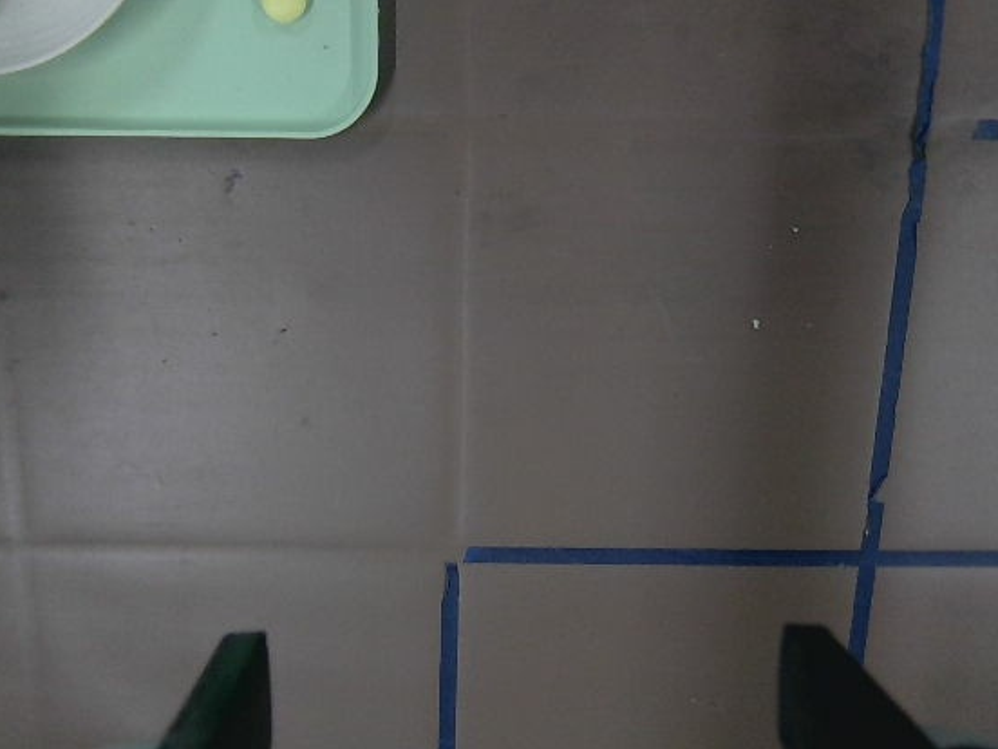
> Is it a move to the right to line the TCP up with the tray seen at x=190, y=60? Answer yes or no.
no
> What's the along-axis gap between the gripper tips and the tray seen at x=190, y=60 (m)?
0.273
